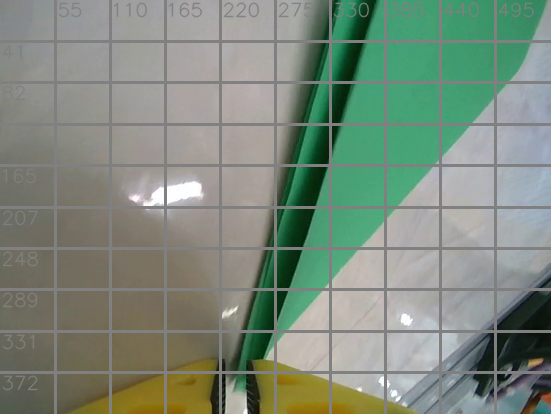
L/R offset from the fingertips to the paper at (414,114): right: 0.047 meters
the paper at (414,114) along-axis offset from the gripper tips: 0.035 meters
